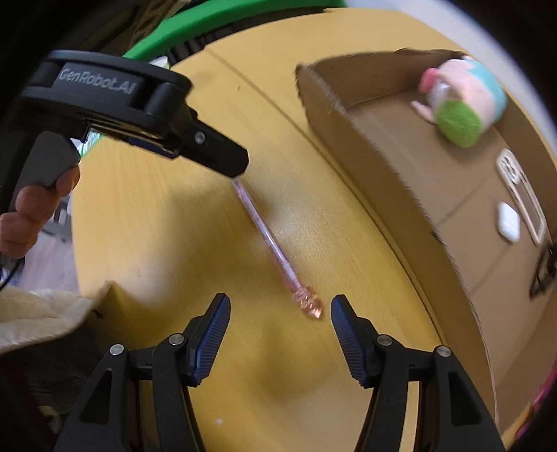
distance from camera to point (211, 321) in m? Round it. 0.09 metres
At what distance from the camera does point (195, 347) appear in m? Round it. 0.07 metres
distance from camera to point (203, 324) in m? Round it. 0.09 metres
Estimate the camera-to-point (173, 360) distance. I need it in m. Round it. 0.06 metres
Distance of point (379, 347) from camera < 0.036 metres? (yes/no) No
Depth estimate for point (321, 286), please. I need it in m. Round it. 0.17 metres
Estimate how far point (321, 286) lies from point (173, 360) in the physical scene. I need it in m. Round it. 0.13 metres
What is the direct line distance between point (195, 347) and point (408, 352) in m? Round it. 0.09 metres
